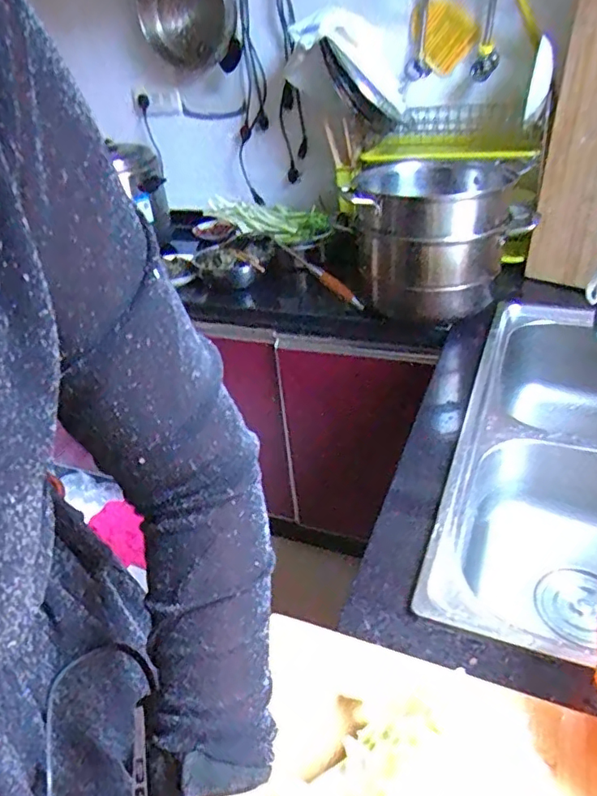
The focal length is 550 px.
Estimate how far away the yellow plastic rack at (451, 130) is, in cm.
118.1
